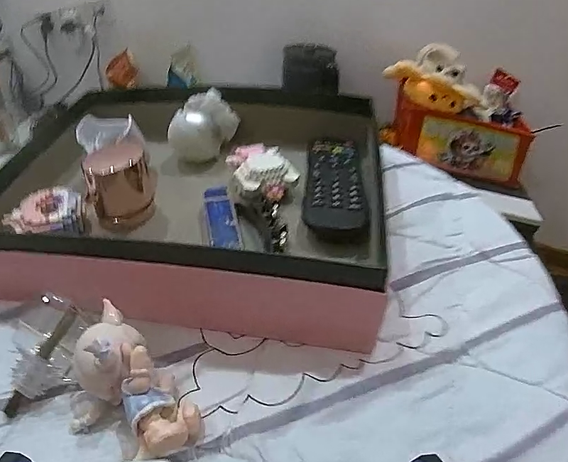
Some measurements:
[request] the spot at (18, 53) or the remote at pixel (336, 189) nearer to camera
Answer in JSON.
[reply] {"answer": "remote at pixel (336, 189)"}
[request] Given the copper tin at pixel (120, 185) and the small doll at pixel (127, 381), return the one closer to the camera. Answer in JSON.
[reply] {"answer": "small doll"}
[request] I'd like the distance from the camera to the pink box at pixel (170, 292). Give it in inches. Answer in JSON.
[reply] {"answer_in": 9.0}
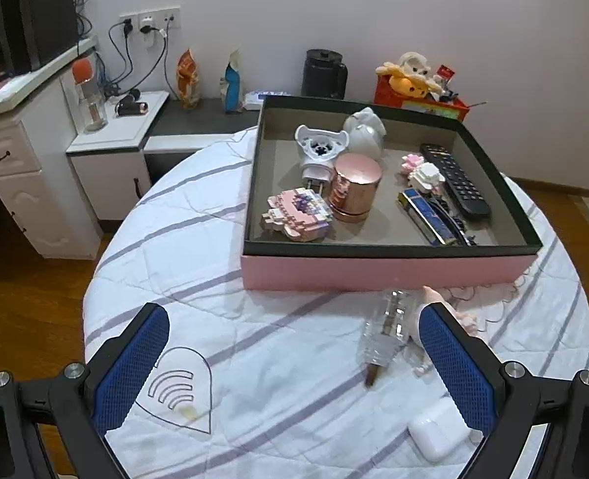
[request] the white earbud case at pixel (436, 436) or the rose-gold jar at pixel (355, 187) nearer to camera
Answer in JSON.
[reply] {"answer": "white earbud case"}
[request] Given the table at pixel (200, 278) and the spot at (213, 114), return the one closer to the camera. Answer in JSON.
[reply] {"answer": "table at pixel (200, 278)"}
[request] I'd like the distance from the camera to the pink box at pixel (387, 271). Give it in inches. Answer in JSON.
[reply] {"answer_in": 9.1}
